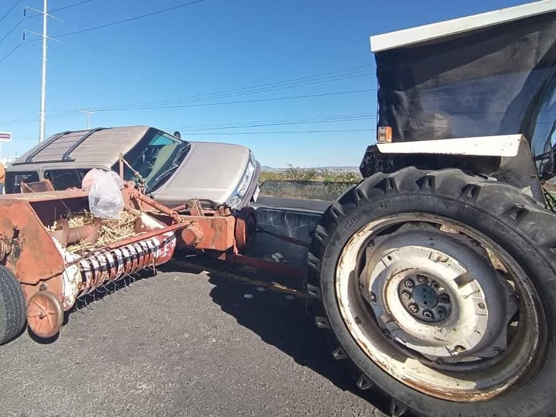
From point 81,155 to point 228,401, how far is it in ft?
15.4

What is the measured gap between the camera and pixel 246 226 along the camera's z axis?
4.19 m

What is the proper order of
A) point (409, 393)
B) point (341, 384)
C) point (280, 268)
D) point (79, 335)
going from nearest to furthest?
point (409, 393)
point (341, 384)
point (79, 335)
point (280, 268)

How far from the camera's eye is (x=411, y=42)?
7.36ft

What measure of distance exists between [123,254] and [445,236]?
2.90 m

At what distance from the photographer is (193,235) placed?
3.77 m

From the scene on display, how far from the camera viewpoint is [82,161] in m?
5.11

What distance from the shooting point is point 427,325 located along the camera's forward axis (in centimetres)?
205

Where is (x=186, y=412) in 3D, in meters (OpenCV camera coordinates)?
(-0.55, 1.24, 2.05)

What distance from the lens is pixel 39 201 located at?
3.10 m

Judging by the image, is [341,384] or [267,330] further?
[267,330]

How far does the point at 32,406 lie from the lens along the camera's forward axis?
210cm

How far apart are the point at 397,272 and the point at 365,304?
0.35m

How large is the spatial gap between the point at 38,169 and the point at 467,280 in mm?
6071

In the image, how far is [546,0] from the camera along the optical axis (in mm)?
1894

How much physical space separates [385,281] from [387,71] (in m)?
1.48

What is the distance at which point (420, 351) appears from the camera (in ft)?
6.73

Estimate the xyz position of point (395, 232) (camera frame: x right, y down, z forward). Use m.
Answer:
(0.78, 0.16, 2.24)

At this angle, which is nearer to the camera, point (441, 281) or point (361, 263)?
point (441, 281)

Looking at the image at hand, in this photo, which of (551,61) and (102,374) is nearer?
(551,61)

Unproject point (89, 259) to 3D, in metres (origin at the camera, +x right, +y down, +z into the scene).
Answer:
(-1.70, 0.46, 3.05)

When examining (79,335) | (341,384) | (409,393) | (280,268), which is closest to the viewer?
(409,393)

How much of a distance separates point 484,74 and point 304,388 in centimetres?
237
